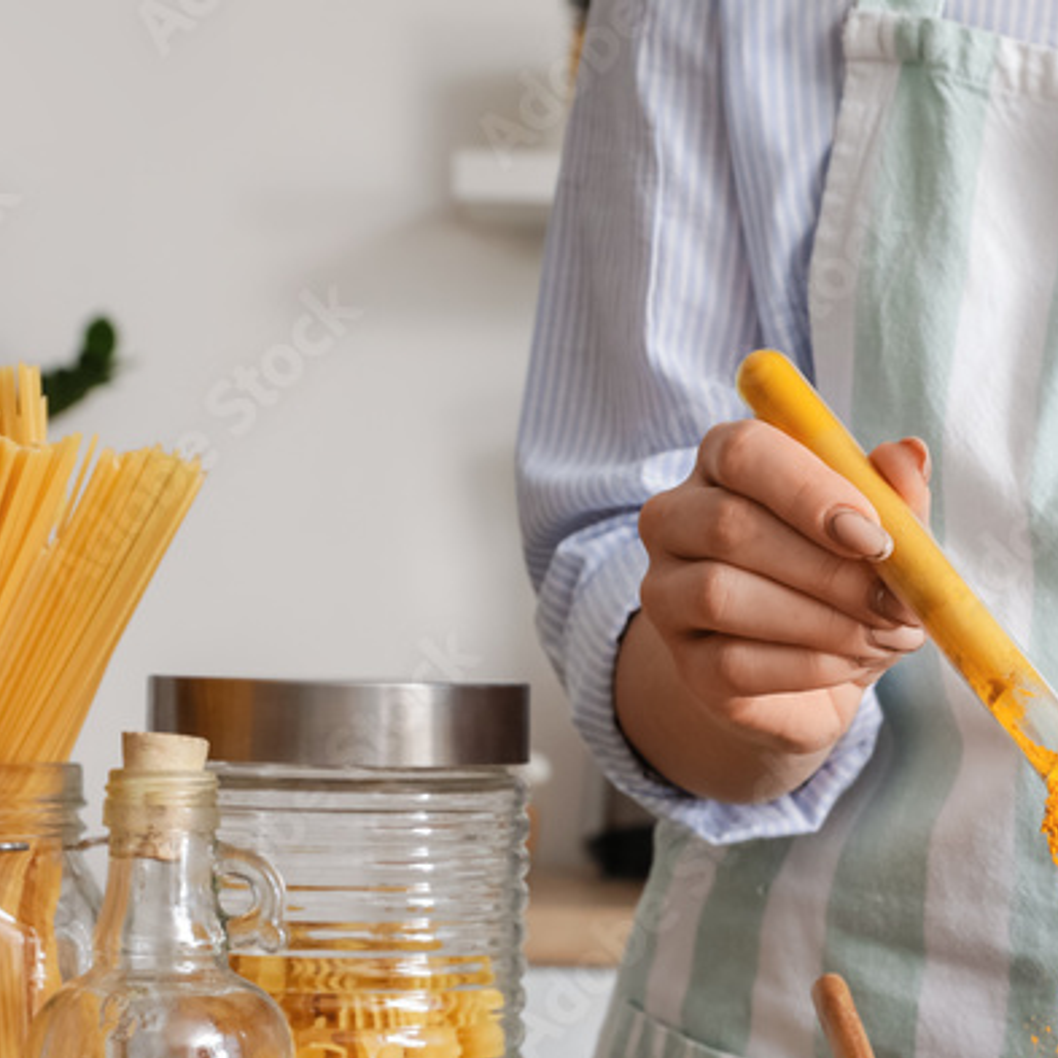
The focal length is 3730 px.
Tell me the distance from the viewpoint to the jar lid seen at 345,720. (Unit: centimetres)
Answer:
114.2 centimetres
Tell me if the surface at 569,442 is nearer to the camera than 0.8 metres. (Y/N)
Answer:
N
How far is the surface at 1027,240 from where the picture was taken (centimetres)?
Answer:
132.4 centimetres
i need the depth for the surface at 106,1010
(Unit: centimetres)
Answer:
105.2 centimetres
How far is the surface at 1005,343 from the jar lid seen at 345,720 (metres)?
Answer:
0.307 metres
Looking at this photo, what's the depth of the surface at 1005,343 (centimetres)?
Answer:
132.0 centimetres
